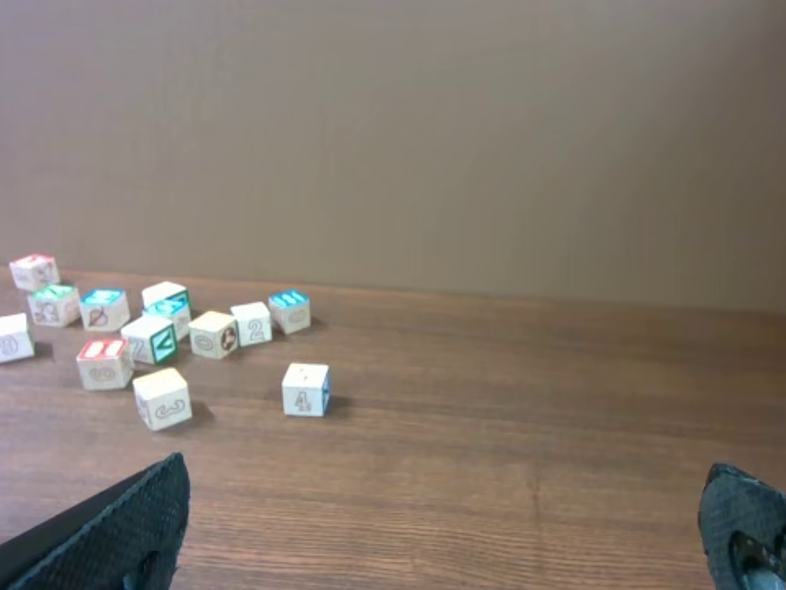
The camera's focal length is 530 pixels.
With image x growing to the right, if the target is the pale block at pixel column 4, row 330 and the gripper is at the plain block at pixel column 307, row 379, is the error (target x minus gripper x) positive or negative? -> negative
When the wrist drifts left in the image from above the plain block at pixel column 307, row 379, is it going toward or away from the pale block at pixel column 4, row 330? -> toward
